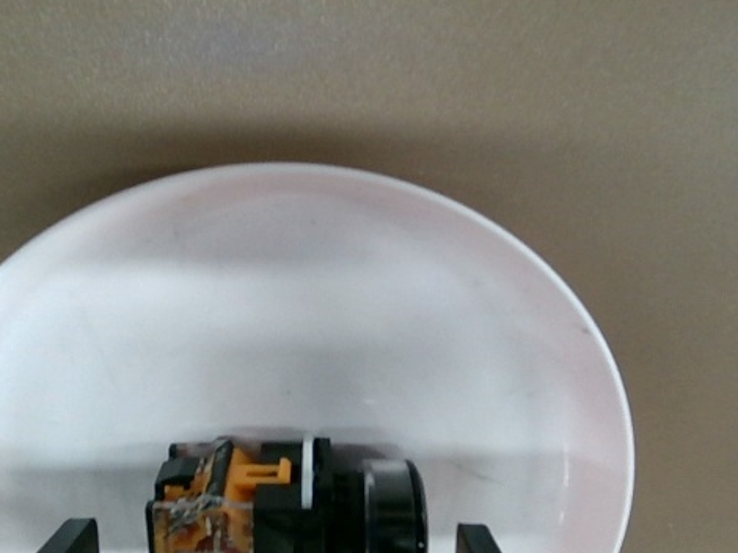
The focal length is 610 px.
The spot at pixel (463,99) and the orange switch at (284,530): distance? about 11.0cm
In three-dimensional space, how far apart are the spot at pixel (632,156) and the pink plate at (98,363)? about 14.4cm
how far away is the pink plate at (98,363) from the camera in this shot about 14.8cm
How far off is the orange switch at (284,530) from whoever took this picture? about 13.8cm
